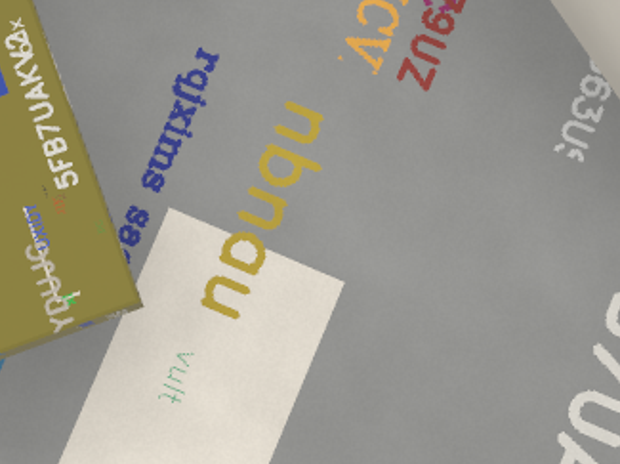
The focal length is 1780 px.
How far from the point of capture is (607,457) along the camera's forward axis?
426mm

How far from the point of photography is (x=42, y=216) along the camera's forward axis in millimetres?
393

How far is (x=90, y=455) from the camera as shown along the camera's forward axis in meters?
0.42

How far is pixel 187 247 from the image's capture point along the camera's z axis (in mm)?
423

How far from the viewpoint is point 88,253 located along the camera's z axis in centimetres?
39.3

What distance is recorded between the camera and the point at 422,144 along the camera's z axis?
1.408 ft

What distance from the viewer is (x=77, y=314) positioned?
1.284 feet

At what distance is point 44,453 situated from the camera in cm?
41.7

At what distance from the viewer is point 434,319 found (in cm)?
42.6
